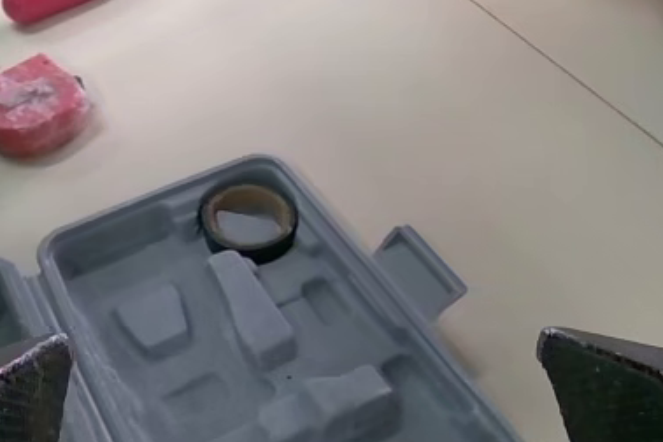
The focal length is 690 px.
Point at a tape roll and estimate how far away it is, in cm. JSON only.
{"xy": [248, 218], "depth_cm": 31.3}
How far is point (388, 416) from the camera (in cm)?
25.2
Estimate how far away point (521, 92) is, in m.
0.375
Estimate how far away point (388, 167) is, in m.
0.338
